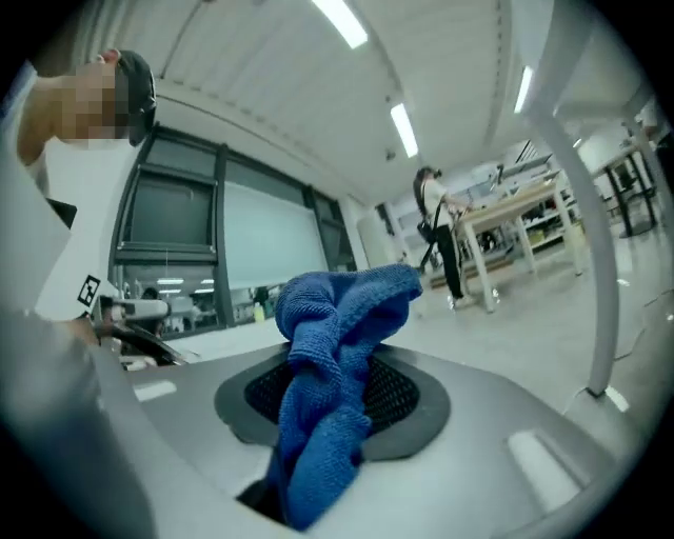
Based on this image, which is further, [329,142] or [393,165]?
[393,165]

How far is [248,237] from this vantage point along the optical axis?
5.333 ft

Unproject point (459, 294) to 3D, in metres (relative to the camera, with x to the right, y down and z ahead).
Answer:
(1.270, 0.282, 1.376)

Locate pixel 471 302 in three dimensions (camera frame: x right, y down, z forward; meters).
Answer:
(1.316, 0.349, 1.251)

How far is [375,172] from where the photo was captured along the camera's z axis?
3135 millimetres

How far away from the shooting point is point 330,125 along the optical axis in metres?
1.892

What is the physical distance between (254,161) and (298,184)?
0.891m

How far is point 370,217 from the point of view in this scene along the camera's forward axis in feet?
9.831

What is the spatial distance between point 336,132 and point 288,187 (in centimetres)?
118.5

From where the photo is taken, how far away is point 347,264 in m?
3.101

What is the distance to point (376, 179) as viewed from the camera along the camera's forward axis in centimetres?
339.7

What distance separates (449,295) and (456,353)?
5.216 ft

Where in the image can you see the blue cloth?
[335, 315]

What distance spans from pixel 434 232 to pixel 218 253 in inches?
77.64

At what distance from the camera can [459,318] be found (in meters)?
1.039

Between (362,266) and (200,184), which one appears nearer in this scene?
(200,184)

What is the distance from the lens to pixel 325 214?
316.7 cm
